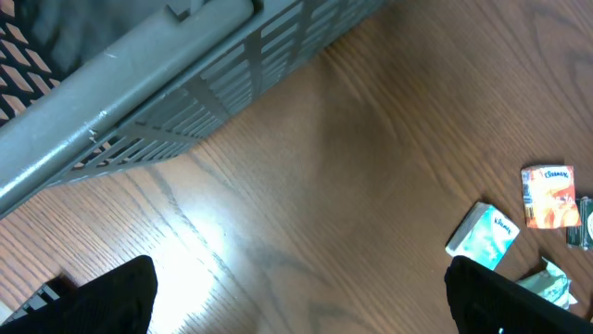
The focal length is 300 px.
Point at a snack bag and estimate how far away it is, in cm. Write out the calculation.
Pixel: (548, 180)
Endpoints: (548, 166), (553, 228)
Size in the image = sqrt((553 - 548)^2 + (228 - 166)^2) = 62 px
True size: about 7.4 cm
Depth = focal length * true size / size in the image = 300 * 7.4 / 62 = 35.8 cm
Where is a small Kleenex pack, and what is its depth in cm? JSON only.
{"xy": [486, 232], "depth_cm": 34.7}
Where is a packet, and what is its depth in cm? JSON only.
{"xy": [548, 283], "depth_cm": 35.6}
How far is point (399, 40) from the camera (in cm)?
37.2
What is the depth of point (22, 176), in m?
0.079
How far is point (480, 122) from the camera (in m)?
0.379
